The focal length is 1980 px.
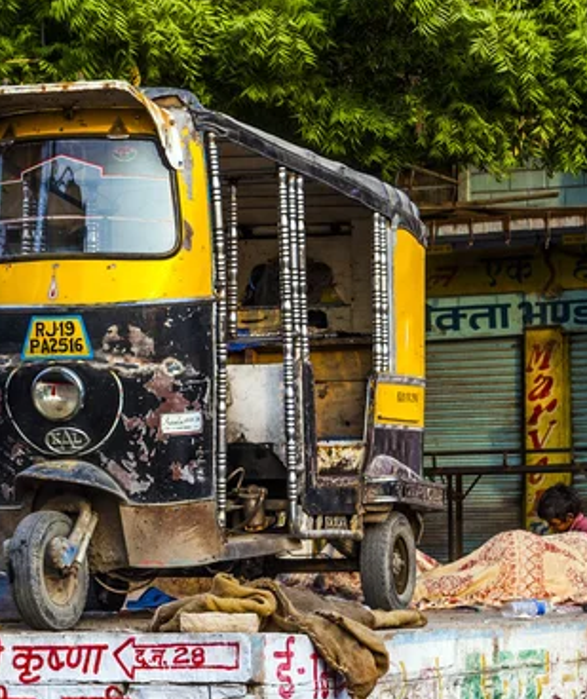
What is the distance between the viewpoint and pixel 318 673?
293 inches

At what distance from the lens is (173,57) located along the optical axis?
40.7ft

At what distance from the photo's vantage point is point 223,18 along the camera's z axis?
12.7 meters

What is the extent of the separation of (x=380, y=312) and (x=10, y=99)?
247 centimetres

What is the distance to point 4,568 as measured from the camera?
30.1 feet

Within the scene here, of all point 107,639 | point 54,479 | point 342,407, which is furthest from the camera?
point 342,407

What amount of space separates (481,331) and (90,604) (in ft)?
30.0

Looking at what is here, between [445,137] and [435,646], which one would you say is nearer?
[435,646]

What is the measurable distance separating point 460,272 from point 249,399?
32.1 feet

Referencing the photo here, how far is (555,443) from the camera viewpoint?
1898 cm

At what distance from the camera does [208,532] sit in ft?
30.6

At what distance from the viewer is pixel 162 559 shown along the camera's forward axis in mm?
9232

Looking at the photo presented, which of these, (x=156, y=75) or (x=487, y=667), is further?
(x=156, y=75)

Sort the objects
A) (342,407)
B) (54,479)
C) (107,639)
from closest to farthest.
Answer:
1. (107,639)
2. (54,479)
3. (342,407)

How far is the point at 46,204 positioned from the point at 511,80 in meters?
4.42

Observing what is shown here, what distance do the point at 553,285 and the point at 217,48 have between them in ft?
23.6

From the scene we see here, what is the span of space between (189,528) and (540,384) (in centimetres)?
1019

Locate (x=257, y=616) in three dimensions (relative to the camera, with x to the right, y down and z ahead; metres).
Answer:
(-0.14, 1.04, 7.68)

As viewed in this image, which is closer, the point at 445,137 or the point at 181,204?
the point at 181,204

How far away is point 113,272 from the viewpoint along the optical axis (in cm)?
917

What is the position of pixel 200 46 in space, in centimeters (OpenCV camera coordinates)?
(-59, -191, 1254)

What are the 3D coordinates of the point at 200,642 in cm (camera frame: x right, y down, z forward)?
(-34, 108, 724)

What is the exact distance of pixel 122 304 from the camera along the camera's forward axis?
911cm
